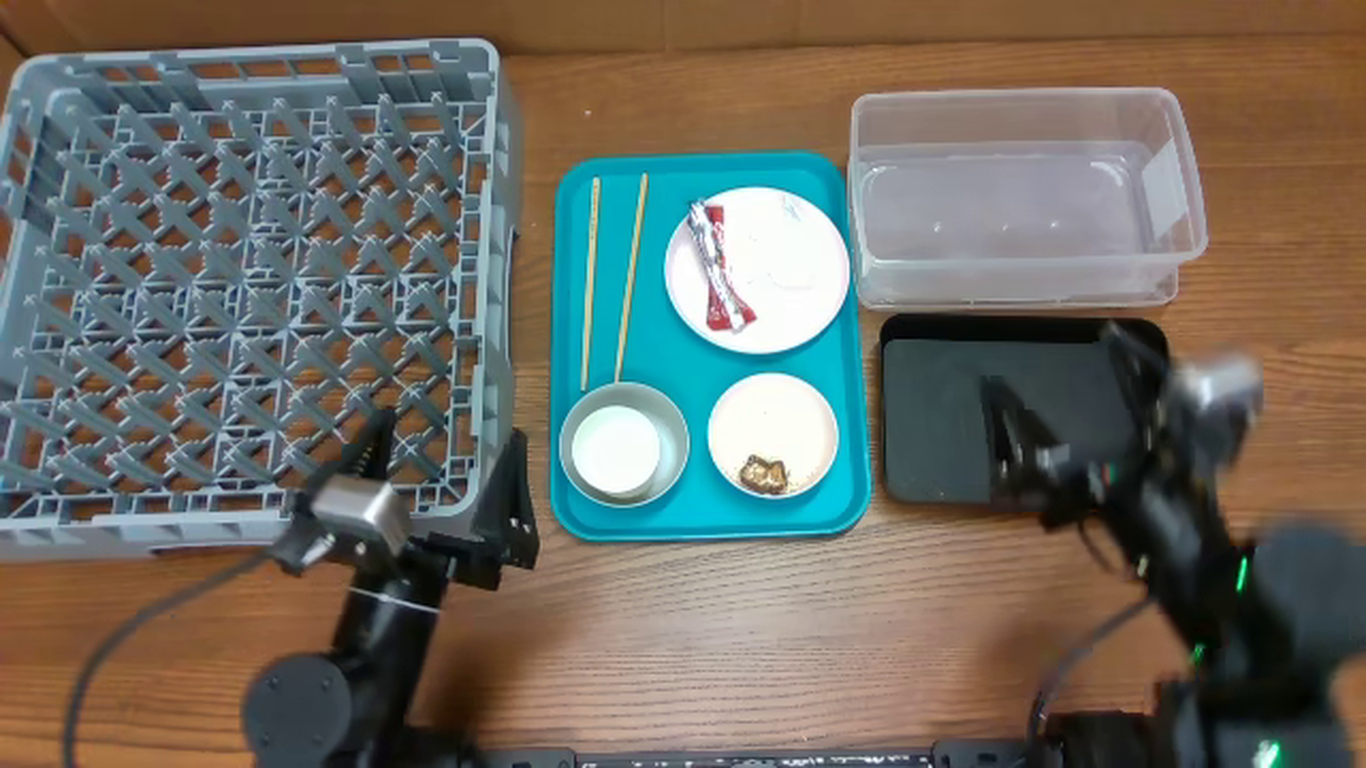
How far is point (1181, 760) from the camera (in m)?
0.496
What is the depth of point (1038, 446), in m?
0.544
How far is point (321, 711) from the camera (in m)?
0.495
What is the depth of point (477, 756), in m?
0.703
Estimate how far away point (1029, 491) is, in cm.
55.8
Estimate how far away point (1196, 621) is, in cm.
52.5
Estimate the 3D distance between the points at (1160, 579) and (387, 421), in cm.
48.4
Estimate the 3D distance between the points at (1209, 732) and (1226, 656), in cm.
4.6
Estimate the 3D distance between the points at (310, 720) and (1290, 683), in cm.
49.9
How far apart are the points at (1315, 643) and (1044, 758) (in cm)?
30.0
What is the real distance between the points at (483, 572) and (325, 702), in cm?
13.5
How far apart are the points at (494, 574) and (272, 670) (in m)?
0.150
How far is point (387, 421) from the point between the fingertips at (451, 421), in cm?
4.9
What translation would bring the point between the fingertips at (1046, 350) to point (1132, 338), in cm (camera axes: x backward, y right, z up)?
0.5, 5.2, 0.8
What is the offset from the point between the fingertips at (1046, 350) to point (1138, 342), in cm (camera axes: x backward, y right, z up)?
0.8, 5.4, 0.5
